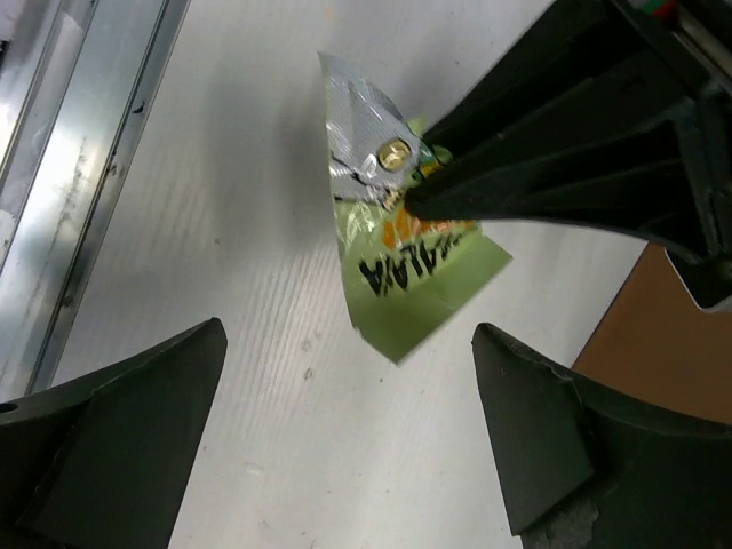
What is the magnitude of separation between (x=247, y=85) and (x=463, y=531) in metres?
0.320

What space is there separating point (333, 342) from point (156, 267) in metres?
0.094

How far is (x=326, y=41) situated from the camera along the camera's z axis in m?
0.205

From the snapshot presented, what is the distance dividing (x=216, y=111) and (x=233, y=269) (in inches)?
2.59

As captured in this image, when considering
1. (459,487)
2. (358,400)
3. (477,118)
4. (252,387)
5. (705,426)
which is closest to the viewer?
(705,426)

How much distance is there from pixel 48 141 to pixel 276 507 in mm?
191

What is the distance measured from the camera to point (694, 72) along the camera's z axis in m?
0.106

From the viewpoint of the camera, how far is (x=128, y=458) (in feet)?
0.296

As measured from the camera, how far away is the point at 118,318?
0.173 metres

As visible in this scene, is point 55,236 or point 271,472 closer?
point 55,236

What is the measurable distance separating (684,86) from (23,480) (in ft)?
0.504

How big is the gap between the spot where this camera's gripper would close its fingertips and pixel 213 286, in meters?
0.075

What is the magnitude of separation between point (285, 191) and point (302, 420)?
0.114 meters

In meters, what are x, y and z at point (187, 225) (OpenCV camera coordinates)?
(-0.073, -0.023, 0.182)

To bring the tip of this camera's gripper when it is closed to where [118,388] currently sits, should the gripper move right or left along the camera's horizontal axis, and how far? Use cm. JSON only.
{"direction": "left", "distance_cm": 4.2}

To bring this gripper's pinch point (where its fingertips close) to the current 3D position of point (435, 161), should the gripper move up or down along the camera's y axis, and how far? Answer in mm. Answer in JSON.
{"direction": "up", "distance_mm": 56}

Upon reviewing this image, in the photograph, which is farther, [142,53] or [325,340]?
[325,340]

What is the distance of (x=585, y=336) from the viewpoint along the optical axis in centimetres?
37.8

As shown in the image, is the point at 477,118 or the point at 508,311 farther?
the point at 508,311

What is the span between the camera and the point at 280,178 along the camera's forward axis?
0.664ft

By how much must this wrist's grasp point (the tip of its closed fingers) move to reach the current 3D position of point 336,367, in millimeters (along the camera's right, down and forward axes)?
(-9, 29, 86)

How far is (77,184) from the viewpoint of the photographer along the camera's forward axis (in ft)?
0.525

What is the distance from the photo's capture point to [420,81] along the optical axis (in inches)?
9.39

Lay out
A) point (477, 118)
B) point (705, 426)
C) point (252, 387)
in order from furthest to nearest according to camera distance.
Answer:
point (252, 387), point (477, 118), point (705, 426)

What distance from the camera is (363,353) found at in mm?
244

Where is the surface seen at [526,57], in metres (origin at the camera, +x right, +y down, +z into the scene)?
(0.050, -0.070, 0.140)

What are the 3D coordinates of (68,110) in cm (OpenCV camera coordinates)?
(-10.5, -6.0, 15.6)
